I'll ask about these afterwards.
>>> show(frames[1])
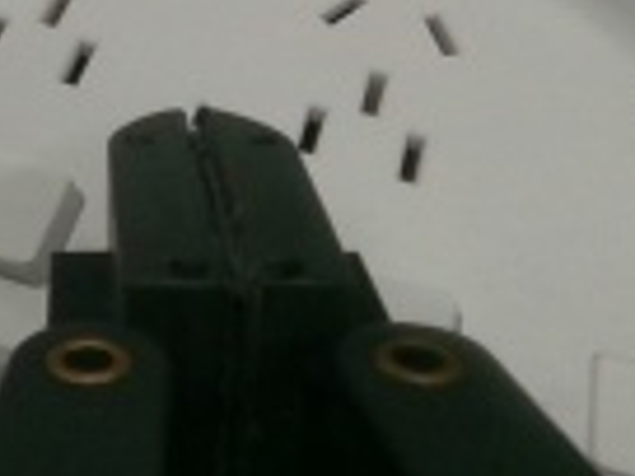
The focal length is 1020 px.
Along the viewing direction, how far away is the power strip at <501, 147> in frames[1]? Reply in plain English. From the lens, the power strip at <501, 147> in frames[1] is about 0.134 m away.
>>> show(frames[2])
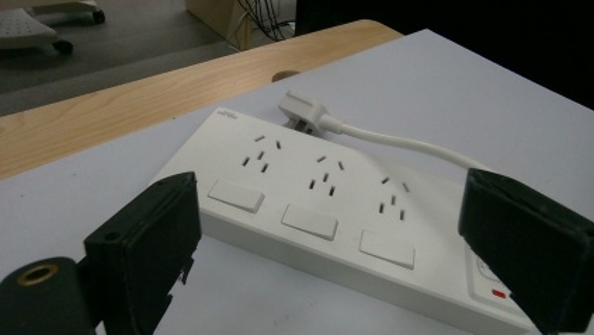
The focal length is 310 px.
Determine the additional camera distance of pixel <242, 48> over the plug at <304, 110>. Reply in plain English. Depth-wise, pixel <242, 48> exceeds the plug at <304, 110> by 1.344 m.
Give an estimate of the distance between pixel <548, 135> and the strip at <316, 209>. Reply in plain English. The distance of pixel <548, 135> from the strip at <316, 209> is about 0.284 m.
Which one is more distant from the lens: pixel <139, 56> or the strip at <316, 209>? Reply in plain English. In this photo, of pixel <139, 56> and the strip at <316, 209>, the more distant one is pixel <139, 56>.
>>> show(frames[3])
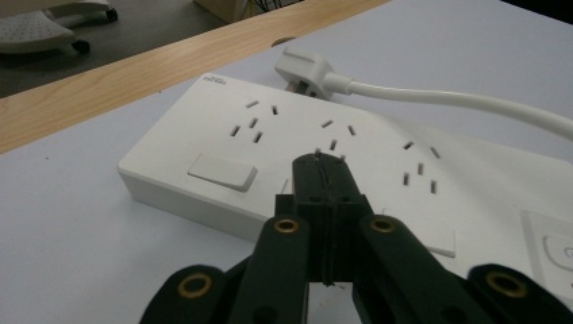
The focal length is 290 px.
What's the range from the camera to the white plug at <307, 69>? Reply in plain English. From the viewpoint of this photo, the white plug at <307, 69> is 0.179 m away.
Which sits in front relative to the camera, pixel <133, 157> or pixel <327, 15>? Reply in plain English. Comparing how far pixel <133, 157> and pixel <327, 15> are from the camera, the nearer is pixel <133, 157>.
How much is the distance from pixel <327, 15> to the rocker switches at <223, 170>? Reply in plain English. The real-world distance between pixel <327, 15> and the rocker switches at <223, 170> is approximately 0.296 m.
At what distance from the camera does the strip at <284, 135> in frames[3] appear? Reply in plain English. The strip at <284, 135> in frames[3] is at a depth of 0.152 m.
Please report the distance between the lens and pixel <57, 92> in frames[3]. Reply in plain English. The camera sees pixel <57, 92> in frames[3] at a depth of 0.239 m.
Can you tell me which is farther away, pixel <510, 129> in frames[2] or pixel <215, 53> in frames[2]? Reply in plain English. Looking at pixel <510, 129> in frames[2] and pixel <215, 53> in frames[2], the one further back is pixel <215, 53> in frames[2].
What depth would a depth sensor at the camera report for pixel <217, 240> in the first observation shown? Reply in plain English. The estimated depth of pixel <217, 240> in the first observation shown from the camera is 0.085 m.
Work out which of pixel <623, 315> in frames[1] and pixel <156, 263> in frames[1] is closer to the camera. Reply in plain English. Between pixel <623, 315> in frames[1] and pixel <156, 263> in frames[1], the one that comes first in depth is pixel <156, 263> in frames[1].
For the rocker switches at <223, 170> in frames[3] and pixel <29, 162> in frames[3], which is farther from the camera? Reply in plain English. Of the rocker switches at <223, 170> in frames[3] and pixel <29, 162> in frames[3], the more remote from the camera is pixel <29, 162> in frames[3].
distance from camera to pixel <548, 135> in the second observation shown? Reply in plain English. Pixel <548, 135> in the second observation shown is at a depth of 0.307 m.
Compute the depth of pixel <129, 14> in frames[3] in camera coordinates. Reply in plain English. The camera is separated from pixel <129, 14> in frames[3] by 1.655 m.
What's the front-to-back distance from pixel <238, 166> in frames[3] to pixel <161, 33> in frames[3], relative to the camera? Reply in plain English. Pixel <161, 33> in frames[3] sits deeper in the scene than pixel <238, 166> in frames[3], by 1.394 m.
